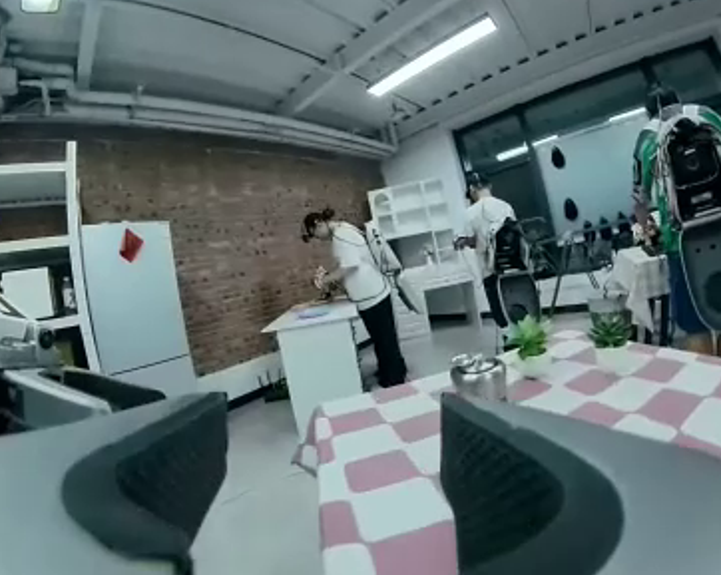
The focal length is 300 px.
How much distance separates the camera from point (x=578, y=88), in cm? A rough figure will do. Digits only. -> 271
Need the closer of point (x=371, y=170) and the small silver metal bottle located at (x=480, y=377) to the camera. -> small silver metal bottle located at (x=480, y=377)
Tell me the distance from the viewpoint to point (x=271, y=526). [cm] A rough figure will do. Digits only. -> 113
